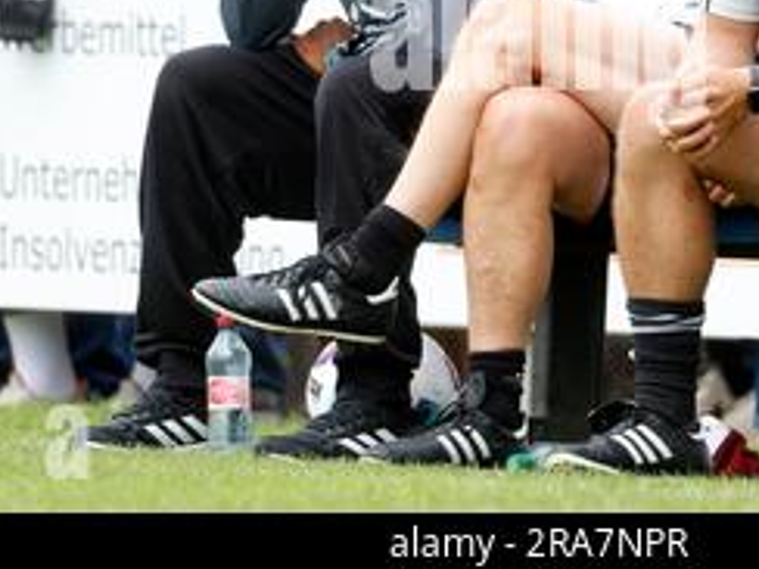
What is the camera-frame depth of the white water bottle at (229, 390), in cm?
964.1
